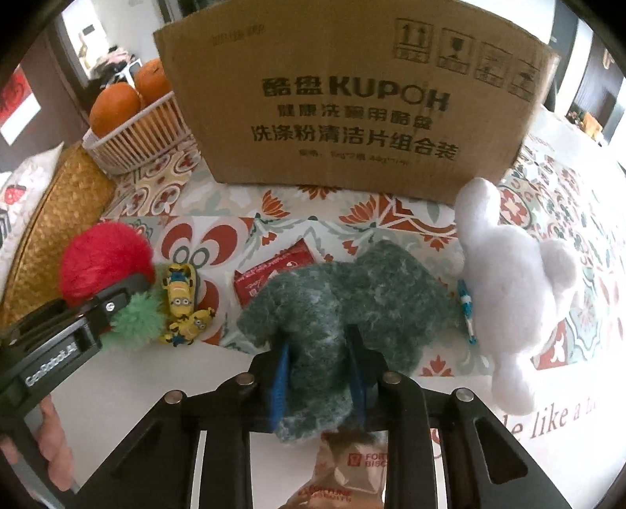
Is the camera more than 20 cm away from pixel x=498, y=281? No.
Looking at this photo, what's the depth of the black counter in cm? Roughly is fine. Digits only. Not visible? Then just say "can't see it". can't see it
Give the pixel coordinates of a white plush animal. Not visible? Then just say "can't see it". x=510, y=290
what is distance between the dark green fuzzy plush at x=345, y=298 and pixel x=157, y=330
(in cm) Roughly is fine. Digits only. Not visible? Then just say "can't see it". 12
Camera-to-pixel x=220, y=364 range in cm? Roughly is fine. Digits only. 14
